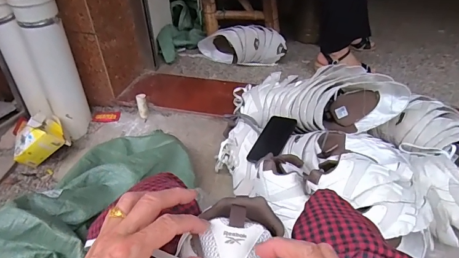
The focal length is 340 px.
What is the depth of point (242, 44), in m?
1.298
